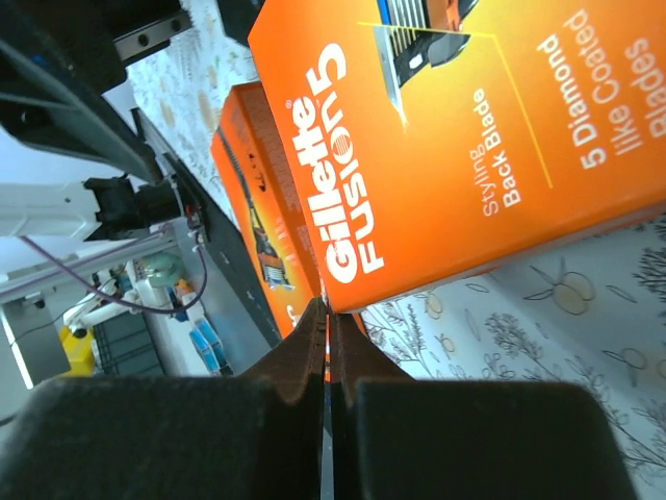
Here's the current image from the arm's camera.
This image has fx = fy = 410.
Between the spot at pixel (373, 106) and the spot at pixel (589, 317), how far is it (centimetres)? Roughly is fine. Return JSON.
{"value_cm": 9}
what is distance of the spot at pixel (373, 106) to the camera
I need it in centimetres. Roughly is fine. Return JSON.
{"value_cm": 10}
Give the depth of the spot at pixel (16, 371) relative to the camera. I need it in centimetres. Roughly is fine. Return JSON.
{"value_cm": 106}
